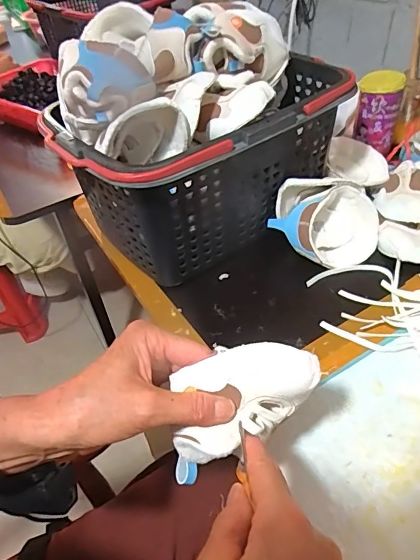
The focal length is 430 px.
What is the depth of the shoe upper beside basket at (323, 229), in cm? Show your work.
Opposite edges: (266, 225), (379, 224)
True size: about 14.1 cm
Apparent size = sqrt((379 - 266)^2 + (225 - 224)^2) = 113 px
Depth = focal length * true size / apparent size = 430 * 14.1 / 113 = 53.7 cm
